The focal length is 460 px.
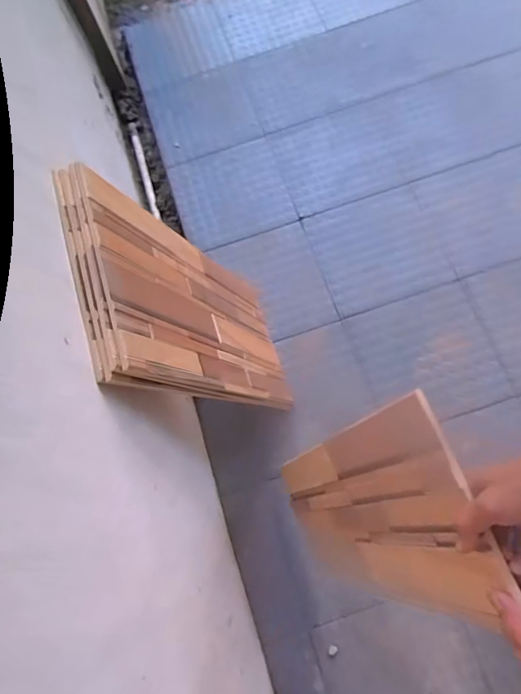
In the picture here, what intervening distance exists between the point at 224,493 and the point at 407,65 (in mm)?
1323

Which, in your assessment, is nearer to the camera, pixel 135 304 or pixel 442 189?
pixel 135 304

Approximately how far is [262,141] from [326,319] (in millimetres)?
581

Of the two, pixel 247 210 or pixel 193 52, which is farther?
pixel 193 52

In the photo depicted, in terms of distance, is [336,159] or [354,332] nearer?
[354,332]

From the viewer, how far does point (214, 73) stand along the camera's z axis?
4.776 ft

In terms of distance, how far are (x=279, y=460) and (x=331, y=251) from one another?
0.544 m

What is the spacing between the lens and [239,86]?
1412 millimetres

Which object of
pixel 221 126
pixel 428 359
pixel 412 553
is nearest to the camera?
pixel 412 553

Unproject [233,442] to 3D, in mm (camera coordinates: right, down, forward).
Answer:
(-62, 215, 1045)

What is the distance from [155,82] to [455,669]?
171.2 cm

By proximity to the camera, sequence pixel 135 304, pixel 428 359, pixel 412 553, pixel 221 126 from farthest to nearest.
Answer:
pixel 221 126, pixel 428 359, pixel 135 304, pixel 412 553

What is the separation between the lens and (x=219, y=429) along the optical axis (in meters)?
1.042

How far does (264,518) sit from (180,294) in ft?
1.847

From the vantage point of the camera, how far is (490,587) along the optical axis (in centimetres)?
40.5

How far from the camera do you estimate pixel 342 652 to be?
3.068 feet

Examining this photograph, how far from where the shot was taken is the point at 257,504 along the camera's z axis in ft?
3.392

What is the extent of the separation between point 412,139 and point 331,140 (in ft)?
0.737

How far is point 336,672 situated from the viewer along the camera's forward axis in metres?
0.927

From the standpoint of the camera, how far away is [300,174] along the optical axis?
1.283 m

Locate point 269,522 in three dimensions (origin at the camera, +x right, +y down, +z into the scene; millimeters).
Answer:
(21, 389, 1024)

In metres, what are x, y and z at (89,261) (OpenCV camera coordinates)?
(-0.208, -0.104, 0.563)

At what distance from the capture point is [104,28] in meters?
1.506
